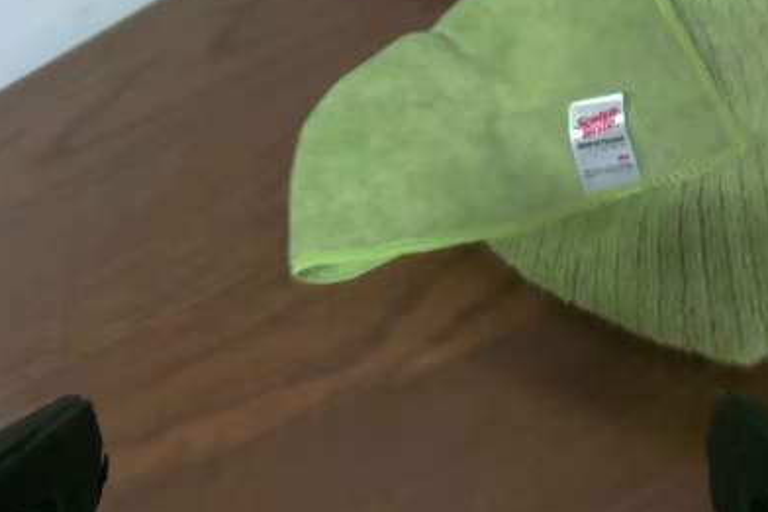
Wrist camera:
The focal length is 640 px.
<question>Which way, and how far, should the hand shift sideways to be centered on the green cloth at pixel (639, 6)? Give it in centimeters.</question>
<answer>The sideways correction needed to align the end effector with the green cloth at pixel (639, 6) is 10 centimetres right.</answer>
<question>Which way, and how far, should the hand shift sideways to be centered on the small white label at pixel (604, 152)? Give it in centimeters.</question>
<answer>The sideways correction needed to align the end effector with the small white label at pixel (604, 152) is 8 centimetres right.</answer>
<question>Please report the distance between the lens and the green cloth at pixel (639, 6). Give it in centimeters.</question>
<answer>The z-distance from the camera to the green cloth at pixel (639, 6) is 27 centimetres.</answer>
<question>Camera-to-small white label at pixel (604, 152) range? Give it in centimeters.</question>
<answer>The camera's distance to the small white label at pixel (604, 152) comes out to 24 centimetres.</answer>
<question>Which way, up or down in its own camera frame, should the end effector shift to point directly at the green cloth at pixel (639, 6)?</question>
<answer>As shown by the wrist cam, the gripper reaches the green cloth at pixel (639, 6) in aim by moving up.</answer>
